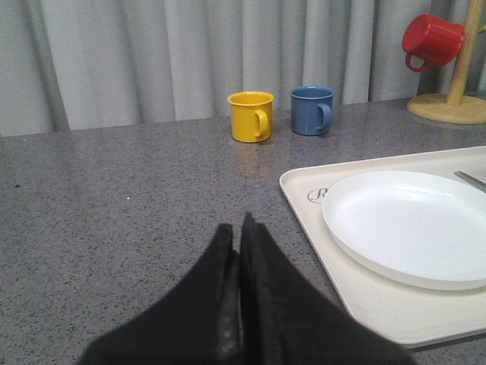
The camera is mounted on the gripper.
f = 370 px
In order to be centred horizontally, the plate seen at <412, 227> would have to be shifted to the left.
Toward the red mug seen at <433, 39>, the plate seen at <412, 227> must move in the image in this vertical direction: up.
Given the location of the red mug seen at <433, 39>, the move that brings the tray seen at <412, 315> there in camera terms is 18.1 cm to the right, 32.1 cm up and 32.7 cm forward.
